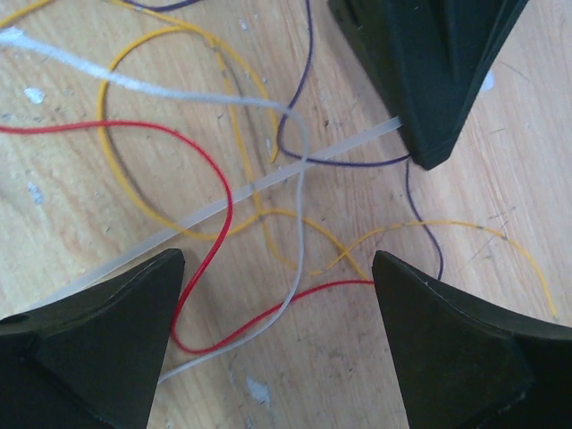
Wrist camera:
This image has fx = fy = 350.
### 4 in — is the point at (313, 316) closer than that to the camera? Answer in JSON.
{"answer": false}

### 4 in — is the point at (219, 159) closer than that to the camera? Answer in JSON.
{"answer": false}

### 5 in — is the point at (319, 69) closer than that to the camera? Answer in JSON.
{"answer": false}

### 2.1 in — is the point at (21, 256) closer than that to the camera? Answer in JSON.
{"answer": false}

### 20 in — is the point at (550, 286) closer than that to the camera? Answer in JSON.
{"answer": true}

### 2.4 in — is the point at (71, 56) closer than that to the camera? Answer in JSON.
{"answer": false}

